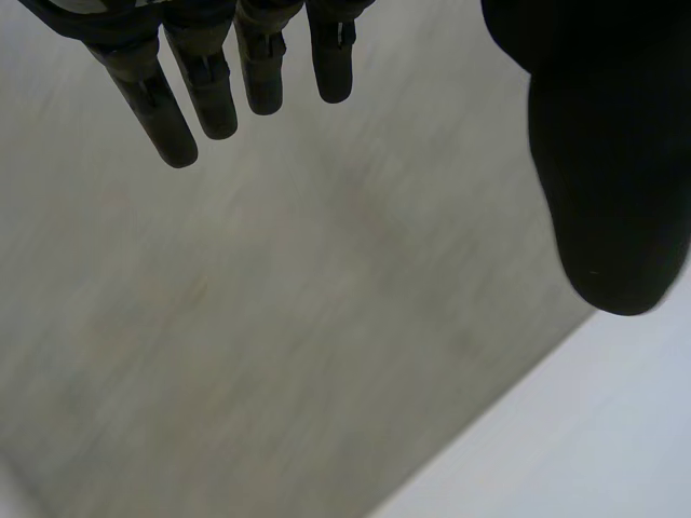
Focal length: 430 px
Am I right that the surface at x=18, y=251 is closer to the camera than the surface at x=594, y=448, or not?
no
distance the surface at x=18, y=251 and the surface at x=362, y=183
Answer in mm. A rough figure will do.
487
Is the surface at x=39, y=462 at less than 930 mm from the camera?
yes
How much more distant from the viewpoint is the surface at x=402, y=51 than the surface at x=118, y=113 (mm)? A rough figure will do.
115
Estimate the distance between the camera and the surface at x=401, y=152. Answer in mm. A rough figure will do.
695
